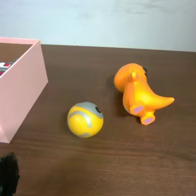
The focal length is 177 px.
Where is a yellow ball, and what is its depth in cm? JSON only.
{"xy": [85, 120], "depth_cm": 26.1}
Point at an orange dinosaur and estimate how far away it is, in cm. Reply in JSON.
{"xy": [140, 93], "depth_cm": 29.6}
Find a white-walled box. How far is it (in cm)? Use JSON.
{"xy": [12, 93], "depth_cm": 28.1}
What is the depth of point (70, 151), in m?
0.275
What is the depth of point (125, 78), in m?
0.353
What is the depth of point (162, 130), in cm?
31.2
